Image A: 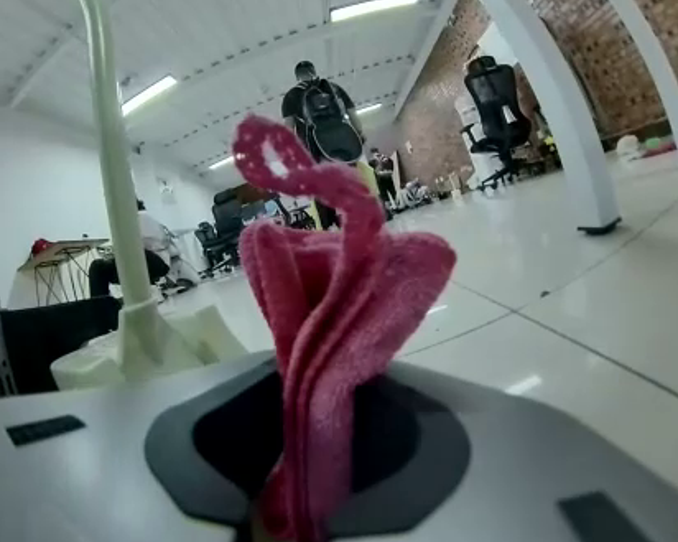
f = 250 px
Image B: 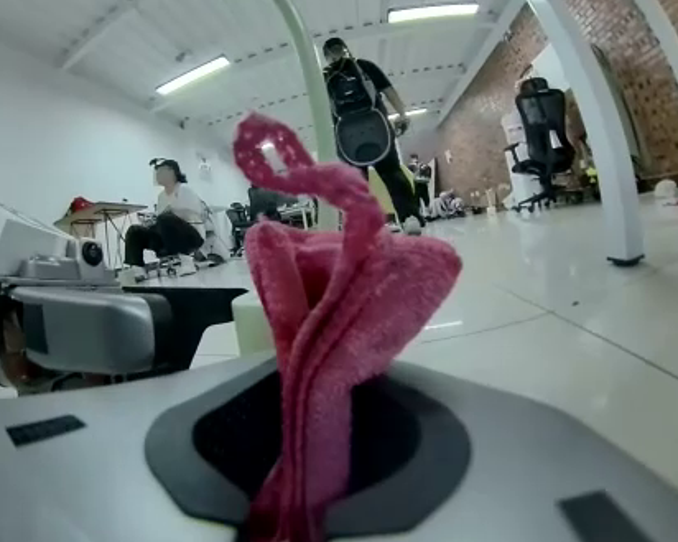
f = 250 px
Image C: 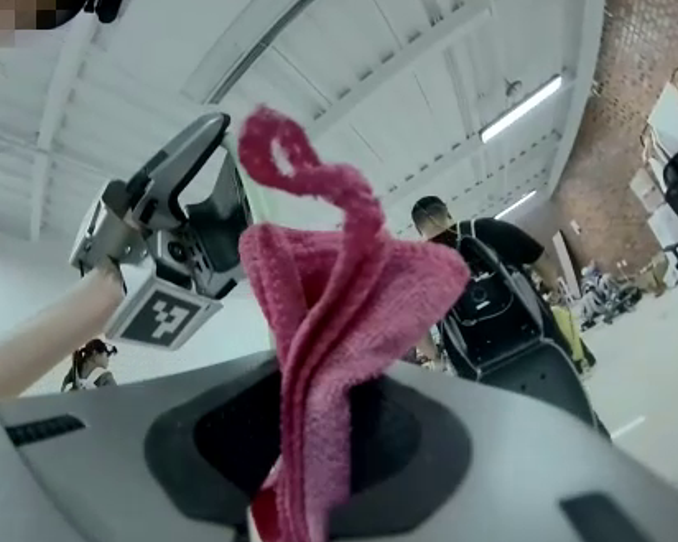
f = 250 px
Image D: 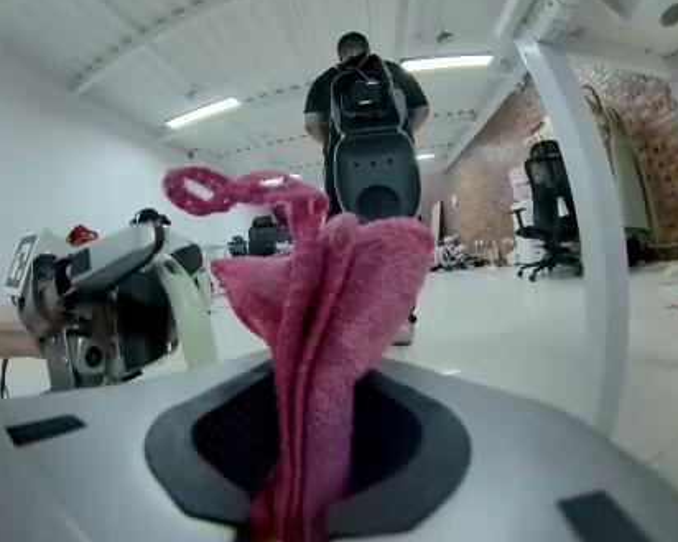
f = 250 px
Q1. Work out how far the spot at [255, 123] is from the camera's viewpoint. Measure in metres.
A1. 3.73 meters

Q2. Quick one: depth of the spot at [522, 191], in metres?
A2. 2.94 meters

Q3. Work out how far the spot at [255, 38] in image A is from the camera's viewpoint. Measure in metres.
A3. 2.32 meters

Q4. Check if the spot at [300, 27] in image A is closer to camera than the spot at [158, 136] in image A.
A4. Yes

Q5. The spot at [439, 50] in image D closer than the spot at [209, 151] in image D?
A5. Yes

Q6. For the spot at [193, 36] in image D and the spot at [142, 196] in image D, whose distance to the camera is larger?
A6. The spot at [142, 196] in image D

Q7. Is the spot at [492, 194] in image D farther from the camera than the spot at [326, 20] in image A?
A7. Yes

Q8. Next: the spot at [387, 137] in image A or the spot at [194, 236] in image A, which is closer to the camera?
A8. The spot at [194, 236] in image A

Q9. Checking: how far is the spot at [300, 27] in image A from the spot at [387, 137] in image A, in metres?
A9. 4.45 meters

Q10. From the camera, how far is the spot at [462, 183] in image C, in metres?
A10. 3.90 meters

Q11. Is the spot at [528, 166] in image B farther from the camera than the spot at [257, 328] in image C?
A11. No

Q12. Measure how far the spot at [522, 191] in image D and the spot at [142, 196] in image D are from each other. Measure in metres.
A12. 5.63 meters

